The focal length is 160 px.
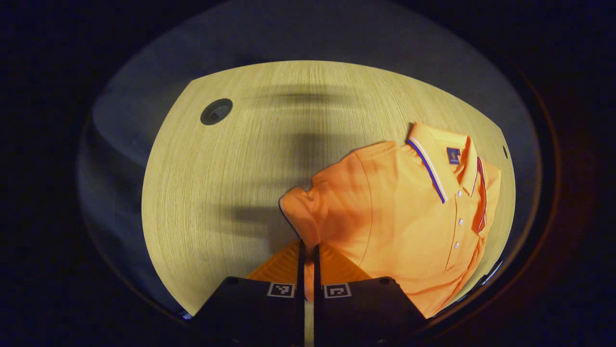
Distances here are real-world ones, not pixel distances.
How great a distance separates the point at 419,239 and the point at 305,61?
0.36 m

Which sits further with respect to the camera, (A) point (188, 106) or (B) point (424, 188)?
(A) point (188, 106)

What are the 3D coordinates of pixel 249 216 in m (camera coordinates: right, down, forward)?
(-0.060, 0.046, 0.145)

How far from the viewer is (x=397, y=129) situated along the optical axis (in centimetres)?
17.2

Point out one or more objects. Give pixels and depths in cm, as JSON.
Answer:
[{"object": "sleeve", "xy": [301, 212], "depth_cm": 14.0}, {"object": "desk", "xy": [231, 183], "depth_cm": 15.2}]

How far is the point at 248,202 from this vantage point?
0.15m

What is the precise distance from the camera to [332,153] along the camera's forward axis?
0.16m

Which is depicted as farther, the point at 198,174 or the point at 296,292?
the point at 198,174

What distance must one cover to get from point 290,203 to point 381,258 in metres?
0.12

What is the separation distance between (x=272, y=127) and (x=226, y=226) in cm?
13.7

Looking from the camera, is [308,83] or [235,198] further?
[308,83]

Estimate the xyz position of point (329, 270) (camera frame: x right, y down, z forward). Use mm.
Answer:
(15, 74, 88)

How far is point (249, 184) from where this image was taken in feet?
0.50

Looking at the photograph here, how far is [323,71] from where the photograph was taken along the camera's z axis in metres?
0.20

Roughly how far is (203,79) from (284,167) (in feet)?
0.98

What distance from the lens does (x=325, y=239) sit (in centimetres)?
13.7

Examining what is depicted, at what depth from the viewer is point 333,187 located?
15.2cm

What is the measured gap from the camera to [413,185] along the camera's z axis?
148 millimetres
